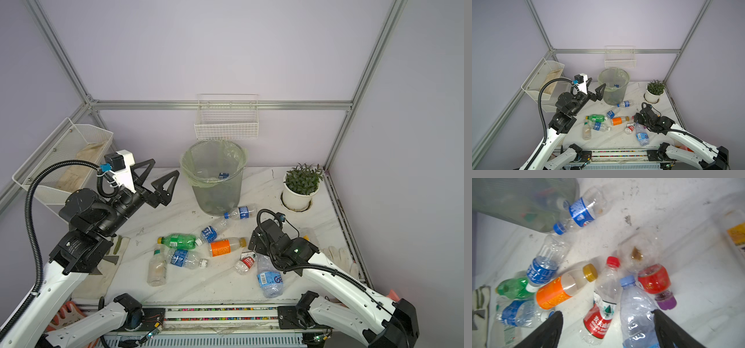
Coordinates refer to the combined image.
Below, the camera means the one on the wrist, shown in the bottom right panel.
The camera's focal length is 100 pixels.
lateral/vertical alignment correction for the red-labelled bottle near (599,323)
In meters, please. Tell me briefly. Move the gripper 0.01 m left and 0.09 m down.
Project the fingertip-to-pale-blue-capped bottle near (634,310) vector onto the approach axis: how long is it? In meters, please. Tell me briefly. Roughly 0.06 m ahead of the tips.
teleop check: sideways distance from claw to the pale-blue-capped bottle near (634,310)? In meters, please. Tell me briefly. For the pale-blue-capped bottle near (634,310): 0.05 m right.
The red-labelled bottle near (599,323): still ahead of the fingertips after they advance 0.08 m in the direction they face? no
